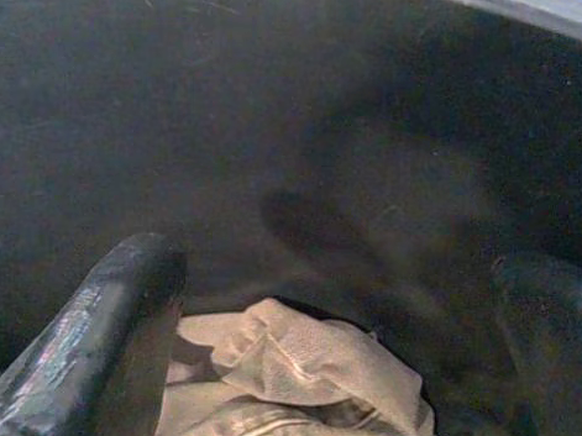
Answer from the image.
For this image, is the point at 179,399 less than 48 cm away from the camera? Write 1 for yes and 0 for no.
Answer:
1
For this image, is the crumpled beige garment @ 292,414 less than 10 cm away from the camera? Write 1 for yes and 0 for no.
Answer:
0
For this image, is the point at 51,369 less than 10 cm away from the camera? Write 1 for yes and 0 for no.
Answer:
1
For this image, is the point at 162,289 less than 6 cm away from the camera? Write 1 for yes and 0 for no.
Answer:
0
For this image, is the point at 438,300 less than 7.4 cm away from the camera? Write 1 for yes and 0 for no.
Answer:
0
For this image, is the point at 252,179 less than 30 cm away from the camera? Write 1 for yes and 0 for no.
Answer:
1
